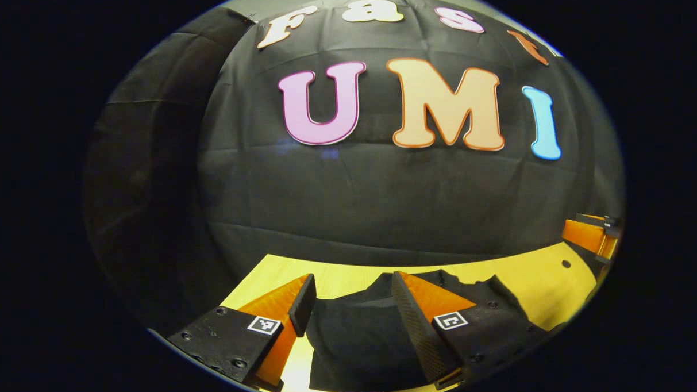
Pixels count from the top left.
The spot at 233,153 vs the spot at 381,310, which is nearer the lens?
A: the spot at 381,310
B: the spot at 233,153
Answer: A: the spot at 381,310
What depth would a depth sensor at the camera report for the spot at 228,148?
A: 302 millimetres
B: 81 millimetres
C: 583 millimetres
D: 157 millimetres
Answer: C: 583 millimetres
Estimate how far from the lens the spot at 352,216 is.
A: 555 millimetres
B: 381 millimetres
C: 810 millimetres
Answer: A: 555 millimetres
